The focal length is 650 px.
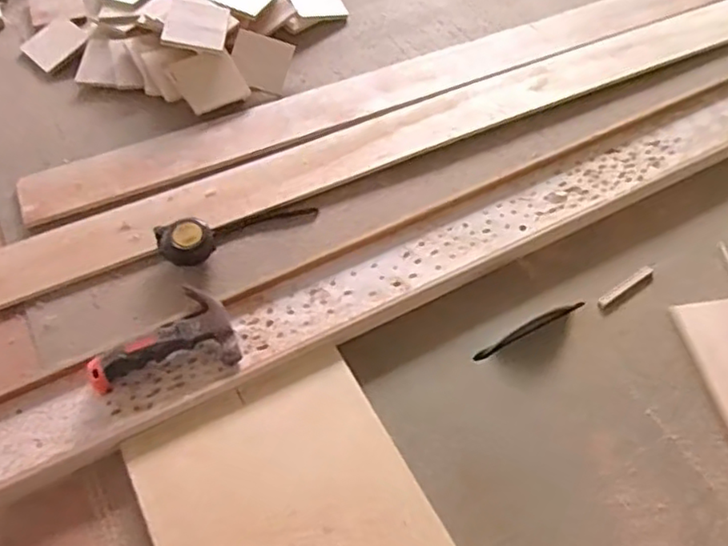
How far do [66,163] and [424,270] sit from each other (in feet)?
1.69

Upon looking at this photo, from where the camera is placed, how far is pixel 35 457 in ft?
2.15

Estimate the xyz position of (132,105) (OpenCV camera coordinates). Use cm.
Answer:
(-35.0, -25.4, 97.7)

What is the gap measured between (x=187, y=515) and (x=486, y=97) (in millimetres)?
693

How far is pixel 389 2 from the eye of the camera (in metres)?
1.12

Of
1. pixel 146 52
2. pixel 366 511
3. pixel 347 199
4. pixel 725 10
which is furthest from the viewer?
pixel 725 10

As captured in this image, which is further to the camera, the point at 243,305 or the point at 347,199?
the point at 347,199

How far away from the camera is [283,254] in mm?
814

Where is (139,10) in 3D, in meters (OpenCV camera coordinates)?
(-0.348, -0.407, 1.003)

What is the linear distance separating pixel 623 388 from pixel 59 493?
60.3 centimetres

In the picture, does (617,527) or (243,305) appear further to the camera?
(243,305)

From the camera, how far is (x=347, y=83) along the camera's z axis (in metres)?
0.98

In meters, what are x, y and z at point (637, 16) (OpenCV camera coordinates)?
(0.453, -0.426, 1.074)

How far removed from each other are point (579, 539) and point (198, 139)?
712 millimetres

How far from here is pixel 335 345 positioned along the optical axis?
73.9 centimetres

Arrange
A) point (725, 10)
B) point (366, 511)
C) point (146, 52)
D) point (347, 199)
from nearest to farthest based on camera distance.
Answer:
point (366, 511) < point (347, 199) < point (146, 52) < point (725, 10)

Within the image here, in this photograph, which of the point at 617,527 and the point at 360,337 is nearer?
the point at 617,527

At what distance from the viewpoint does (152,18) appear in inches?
38.43

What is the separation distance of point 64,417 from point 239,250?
279 millimetres

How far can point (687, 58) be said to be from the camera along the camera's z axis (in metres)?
1.01

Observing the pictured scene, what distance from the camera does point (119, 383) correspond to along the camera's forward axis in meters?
0.70

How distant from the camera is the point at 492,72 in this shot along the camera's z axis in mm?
1001

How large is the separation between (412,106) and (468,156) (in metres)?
0.13
